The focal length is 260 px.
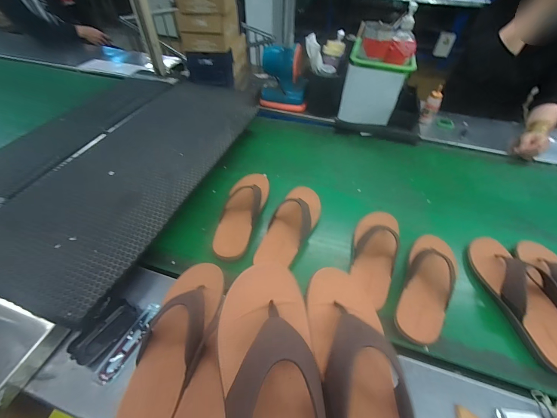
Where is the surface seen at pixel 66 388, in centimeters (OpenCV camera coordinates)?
(-35.9, 30.4, 43.7)

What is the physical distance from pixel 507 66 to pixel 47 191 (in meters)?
1.585

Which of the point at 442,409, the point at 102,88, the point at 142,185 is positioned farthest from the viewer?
the point at 102,88

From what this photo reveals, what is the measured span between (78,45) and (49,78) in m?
0.262

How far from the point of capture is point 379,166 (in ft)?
2.700

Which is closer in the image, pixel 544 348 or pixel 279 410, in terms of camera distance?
pixel 279 410

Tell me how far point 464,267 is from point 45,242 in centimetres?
93.8

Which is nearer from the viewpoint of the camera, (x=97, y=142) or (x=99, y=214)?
(x=99, y=214)

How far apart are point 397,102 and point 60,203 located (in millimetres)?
1014

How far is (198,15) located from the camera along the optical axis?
2.982ft

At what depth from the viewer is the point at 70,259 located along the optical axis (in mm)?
519

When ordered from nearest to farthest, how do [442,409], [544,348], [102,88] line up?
1. [442,409]
2. [544,348]
3. [102,88]

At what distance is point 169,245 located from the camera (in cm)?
63.7

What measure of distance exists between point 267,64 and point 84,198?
0.802m

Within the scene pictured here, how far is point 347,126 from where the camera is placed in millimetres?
984

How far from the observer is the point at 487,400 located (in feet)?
1.385

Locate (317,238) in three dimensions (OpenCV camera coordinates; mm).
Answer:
(100, 77, 660)

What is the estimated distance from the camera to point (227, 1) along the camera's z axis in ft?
2.985

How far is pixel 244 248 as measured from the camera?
61.0 cm

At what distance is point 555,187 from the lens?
0.820 meters

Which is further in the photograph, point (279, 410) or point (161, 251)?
point (161, 251)

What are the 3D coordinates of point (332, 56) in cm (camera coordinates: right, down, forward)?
(21.7, -61.6, 104.4)

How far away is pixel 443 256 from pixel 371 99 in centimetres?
58.8
